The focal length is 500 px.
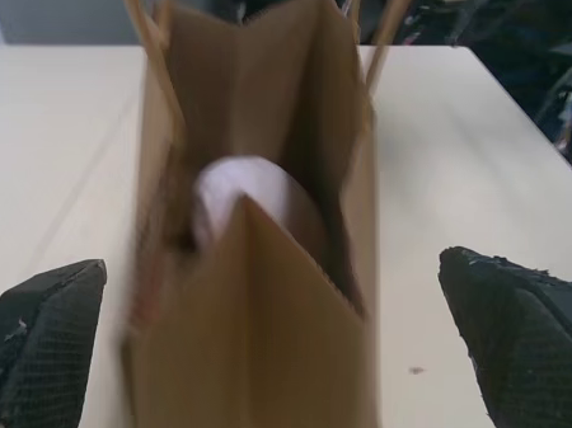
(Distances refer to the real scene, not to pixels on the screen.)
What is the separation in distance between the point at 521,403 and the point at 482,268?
0.024m

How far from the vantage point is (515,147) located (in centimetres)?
43.9

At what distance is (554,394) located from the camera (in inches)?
2.75

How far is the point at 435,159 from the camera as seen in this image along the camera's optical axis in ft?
1.381

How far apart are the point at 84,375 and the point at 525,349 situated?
0.072 meters

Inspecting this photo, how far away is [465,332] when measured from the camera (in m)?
0.096

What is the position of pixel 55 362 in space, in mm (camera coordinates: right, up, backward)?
(-34, -22, -71)

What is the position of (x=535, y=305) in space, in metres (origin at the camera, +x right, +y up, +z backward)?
(0.036, -0.013, -0.076)

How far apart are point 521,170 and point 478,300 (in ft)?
1.170

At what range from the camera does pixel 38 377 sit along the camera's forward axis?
65 millimetres

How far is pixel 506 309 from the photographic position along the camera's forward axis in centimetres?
8.2

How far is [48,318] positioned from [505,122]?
478 millimetres

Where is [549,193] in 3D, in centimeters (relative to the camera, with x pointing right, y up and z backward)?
(19.4, 1.5, -38.7)

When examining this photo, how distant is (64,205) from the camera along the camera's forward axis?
0.350m

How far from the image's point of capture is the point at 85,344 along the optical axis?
85mm

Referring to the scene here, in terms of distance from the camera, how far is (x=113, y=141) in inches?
16.84
